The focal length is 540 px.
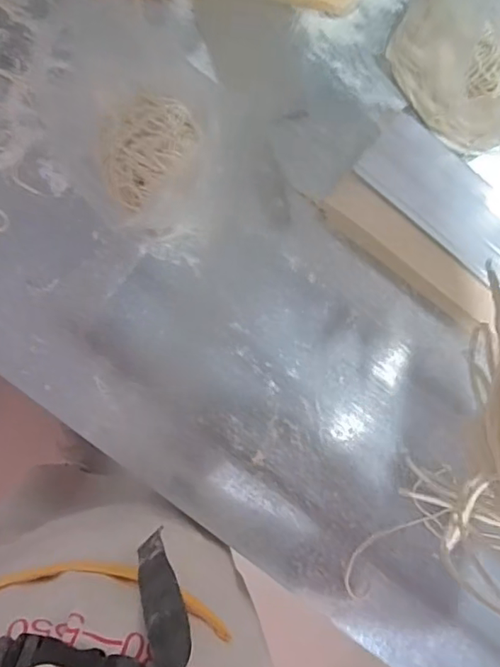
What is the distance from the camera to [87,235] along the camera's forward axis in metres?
0.632

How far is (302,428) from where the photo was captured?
2.102 ft

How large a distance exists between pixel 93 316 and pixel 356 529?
1.305ft

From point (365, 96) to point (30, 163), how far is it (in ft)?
1.328

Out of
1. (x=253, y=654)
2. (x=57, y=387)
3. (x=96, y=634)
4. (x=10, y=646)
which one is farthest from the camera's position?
(x=57, y=387)

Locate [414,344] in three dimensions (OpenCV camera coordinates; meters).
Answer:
(0.196, 0.016, 0.670)

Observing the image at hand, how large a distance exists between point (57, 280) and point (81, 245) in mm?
50

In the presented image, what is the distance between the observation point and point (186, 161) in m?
0.626

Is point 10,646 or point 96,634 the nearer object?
point 10,646

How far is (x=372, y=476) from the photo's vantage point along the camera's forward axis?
2.109 ft

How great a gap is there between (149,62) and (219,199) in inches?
6.80

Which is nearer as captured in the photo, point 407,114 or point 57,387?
point 57,387

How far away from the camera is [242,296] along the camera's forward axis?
64.4cm

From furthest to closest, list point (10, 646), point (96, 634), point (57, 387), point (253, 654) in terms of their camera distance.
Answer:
point (57, 387)
point (253, 654)
point (96, 634)
point (10, 646)

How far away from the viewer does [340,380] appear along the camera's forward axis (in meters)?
0.649

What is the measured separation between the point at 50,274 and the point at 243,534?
37.6 cm

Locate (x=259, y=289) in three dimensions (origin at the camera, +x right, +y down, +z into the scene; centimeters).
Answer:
(1.0, -5.0, 64.6)

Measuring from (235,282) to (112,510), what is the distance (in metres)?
0.302

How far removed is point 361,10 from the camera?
27.76 inches

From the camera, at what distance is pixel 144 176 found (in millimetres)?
608

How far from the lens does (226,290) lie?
64.3cm

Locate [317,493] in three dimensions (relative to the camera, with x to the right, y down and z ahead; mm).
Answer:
(79, 191, 635)

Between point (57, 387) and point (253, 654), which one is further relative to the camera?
point (57, 387)
